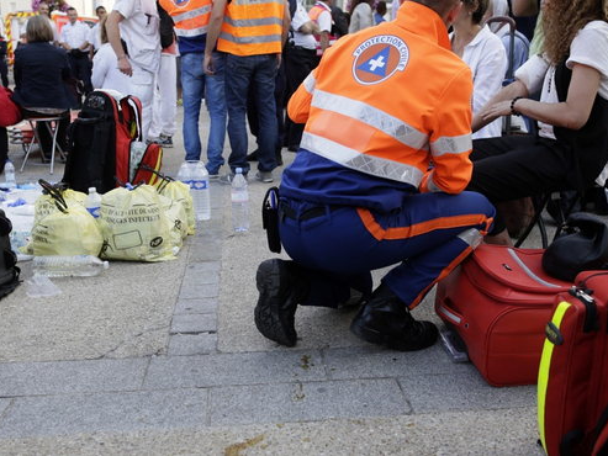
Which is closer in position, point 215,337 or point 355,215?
point 355,215

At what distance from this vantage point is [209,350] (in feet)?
10.0

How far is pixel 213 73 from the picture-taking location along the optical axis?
646cm

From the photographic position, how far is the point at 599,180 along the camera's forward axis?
352 cm

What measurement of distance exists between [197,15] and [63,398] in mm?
4514

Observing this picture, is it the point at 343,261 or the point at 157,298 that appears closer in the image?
the point at 343,261

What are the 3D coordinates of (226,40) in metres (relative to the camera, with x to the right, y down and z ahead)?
(-0.69, -1.68, 6.28)

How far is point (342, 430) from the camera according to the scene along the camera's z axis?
2.40 meters

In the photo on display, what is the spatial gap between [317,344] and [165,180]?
7.39ft

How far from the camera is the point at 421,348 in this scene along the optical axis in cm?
303

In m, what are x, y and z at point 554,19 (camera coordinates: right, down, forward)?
(1.18, -0.99, 3.30)

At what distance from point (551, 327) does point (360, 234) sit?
91cm

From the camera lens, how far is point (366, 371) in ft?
9.33

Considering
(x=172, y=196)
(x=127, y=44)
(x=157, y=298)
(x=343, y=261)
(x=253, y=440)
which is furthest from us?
(x=127, y=44)

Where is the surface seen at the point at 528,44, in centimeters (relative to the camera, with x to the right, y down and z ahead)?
(171, -139, 534)

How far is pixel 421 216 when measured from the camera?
2736mm

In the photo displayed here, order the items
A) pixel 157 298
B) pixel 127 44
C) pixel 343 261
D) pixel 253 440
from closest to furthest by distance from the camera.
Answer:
pixel 253 440 → pixel 343 261 → pixel 157 298 → pixel 127 44

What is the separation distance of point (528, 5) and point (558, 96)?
3.43ft

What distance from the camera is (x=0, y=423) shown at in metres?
2.47

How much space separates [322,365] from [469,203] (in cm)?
89

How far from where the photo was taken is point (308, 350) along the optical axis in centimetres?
305

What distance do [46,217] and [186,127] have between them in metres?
2.73
